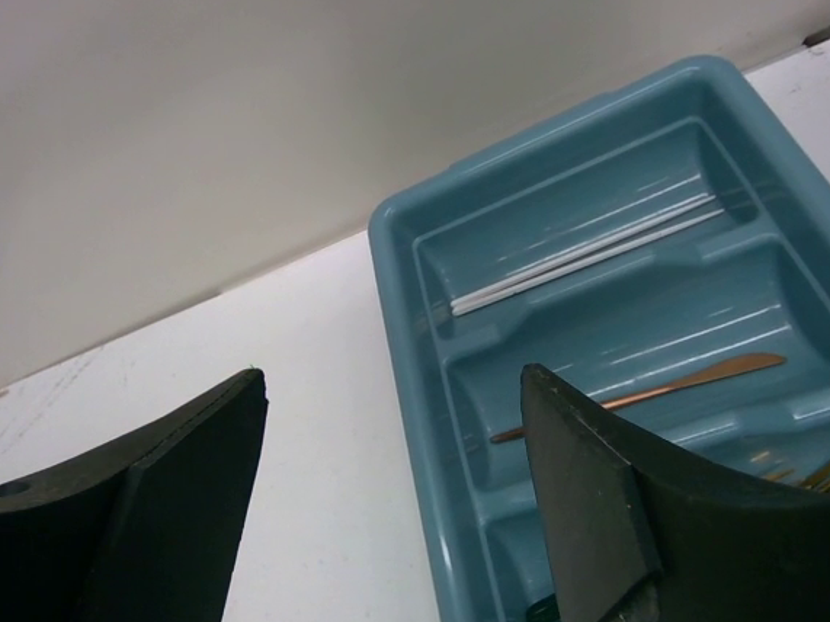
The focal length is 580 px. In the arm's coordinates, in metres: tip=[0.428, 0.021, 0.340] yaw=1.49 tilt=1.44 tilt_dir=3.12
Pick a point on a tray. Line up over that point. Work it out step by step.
Tray: at (774, 275)
Going straight down, the gripper lands at: (598, 549)
Error right in the image ≈ 0.152 m
Error up in the image ≈ 0.157 m
Image right, in the arm's axes = (cos(yaw), sin(yaw)) = (cos(1.49), sin(1.49)) = (0.081, 0.997)
Image up, in the arm's axes = (-sin(yaw), cos(yaw)) = (-0.997, 0.081)
Move = error right · image right + error up · image up = 0.152 · (0.081, 0.997) + 0.157 · (-0.997, 0.081) = (-0.144, 0.164) m
Target = tip + move = (0.428, 0.021) + (-0.144, 0.164) = (0.284, 0.185) m
Distance to move = √((-0.144)² + 0.164²) = 0.218 m
Lined up before the move (within 0.02 m)? 0.218 ≥ 0.02, so no
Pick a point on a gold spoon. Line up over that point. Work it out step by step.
Gold spoon: at (740, 365)
Going straight down, the gripper lands at: (598, 549)
Error right in the image ≈ 0.117 m
Error up in the image ≈ 0.107 m
Image right, in the arm's axes = (cos(yaw), sin(yaw)) = (cos(1.49), sin(1.49)) = (0.081, 0.997)
Image up, in the arm's axes = (-sin(yaw), cos(yaw)) = (-0.997, 0.081)
Move = error right · image right + error up · image up = 0.117 · (0.081, 0.997) + 0.107 · (-0.997, 0.081) = (-0.097, 0.125) m
Target = tip + move = (0.428, 0.021) + (-0.097, 0.125) = (0.331, 0.146) m
Distance to move = √((-0.097)² + 0.125²) = 0.158 m
Lined up before the move (within 0.02 m)? 0.158 ≥ 0.02, so no
